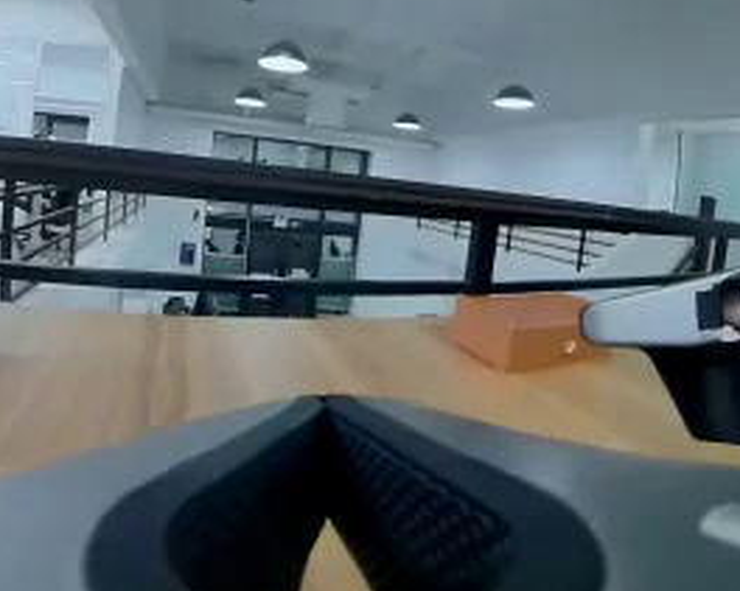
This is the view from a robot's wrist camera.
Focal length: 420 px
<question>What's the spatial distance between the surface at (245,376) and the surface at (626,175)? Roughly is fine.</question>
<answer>That's roughly 611 cm.</answer>
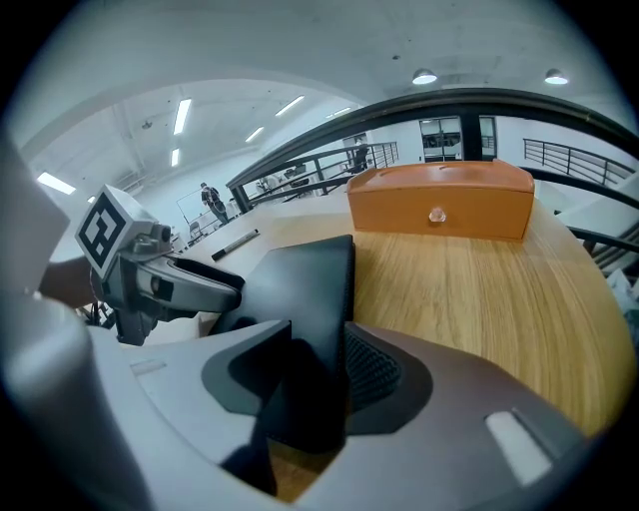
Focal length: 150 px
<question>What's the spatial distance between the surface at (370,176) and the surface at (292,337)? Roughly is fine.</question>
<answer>That's roughly 27 cm.</answer>
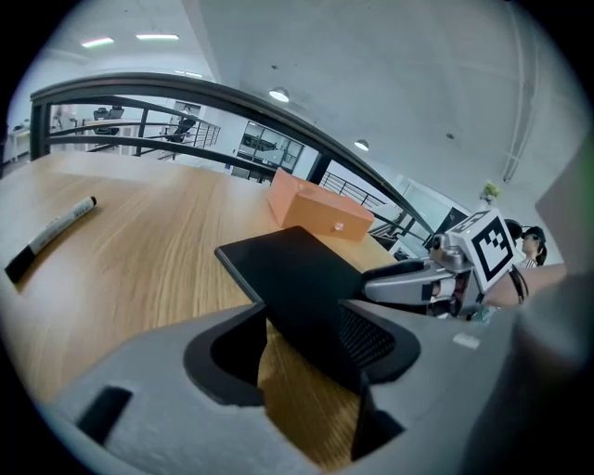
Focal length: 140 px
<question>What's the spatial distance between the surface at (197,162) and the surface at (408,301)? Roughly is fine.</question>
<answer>That's roughly 417 cm.</answer>
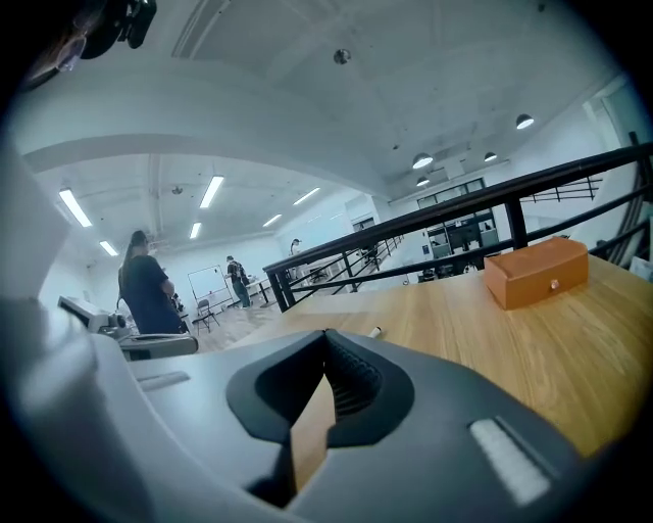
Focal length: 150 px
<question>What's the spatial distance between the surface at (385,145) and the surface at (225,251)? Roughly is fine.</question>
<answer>That's roughly 617 cm.</answer>
